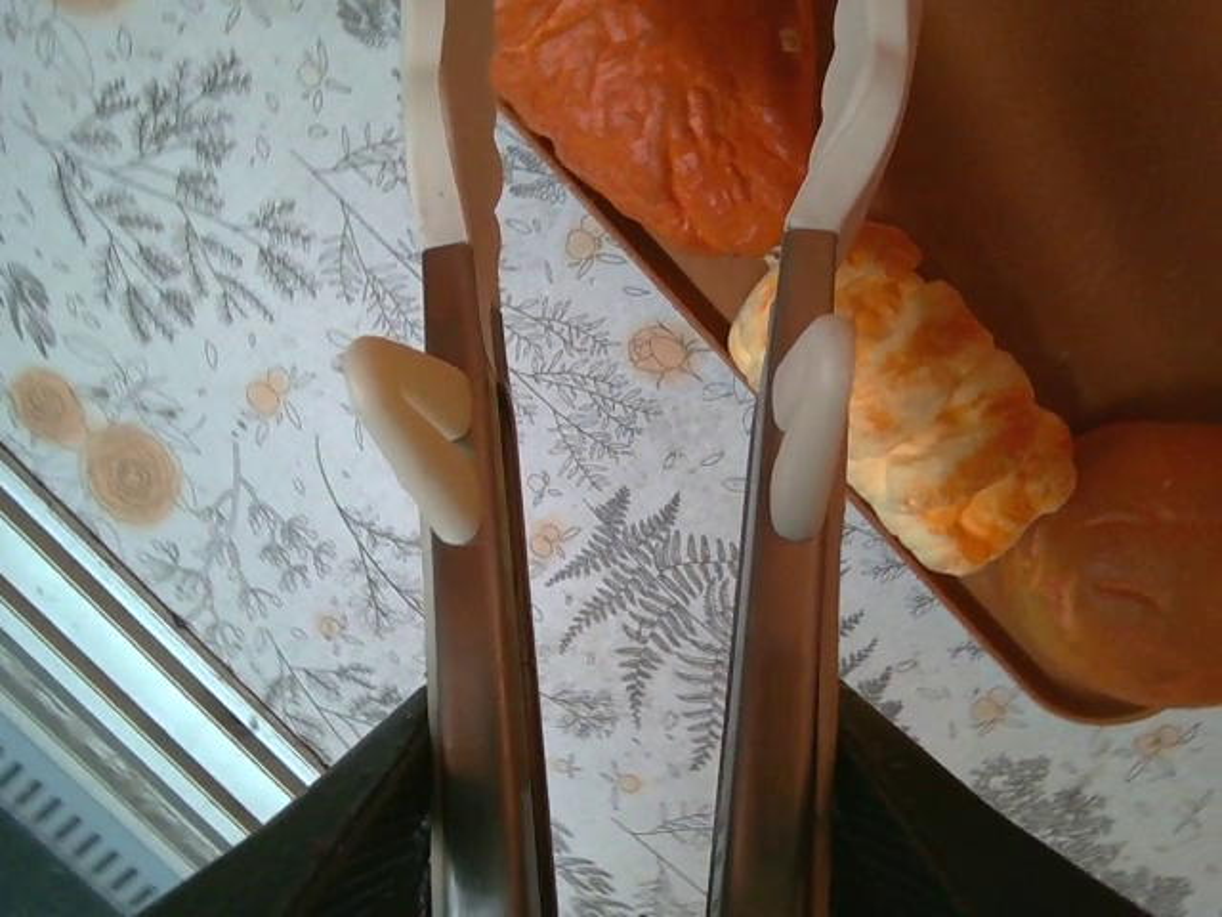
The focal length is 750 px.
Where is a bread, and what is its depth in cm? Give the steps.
Location: (1110, 583)
Endpoints: (1110, 426), (1110, 696)
Size in pixels = 696 − 426 = 270 px
Real size ≈ 8.4 cm
Distance = focal length × real size / size in pixels = 750 × 8.4 / 270 = 23.3 cm
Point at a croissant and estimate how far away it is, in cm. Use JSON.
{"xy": [957, 457], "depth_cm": 20.5}
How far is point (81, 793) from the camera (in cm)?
31.8
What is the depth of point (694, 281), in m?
0.246
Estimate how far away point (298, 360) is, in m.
0.269
